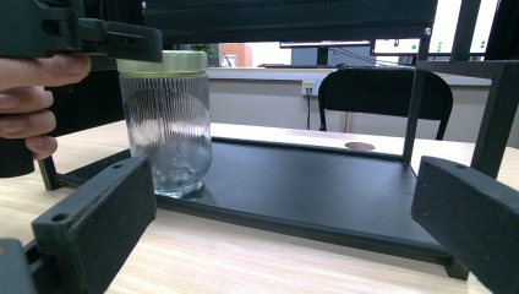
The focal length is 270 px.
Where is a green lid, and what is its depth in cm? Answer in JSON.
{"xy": [180, 61], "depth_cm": 22.4}
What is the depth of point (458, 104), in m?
1.402
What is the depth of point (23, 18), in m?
0.149
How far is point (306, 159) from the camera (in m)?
0.360
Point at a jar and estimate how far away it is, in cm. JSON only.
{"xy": [164, 88], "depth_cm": 22.1}
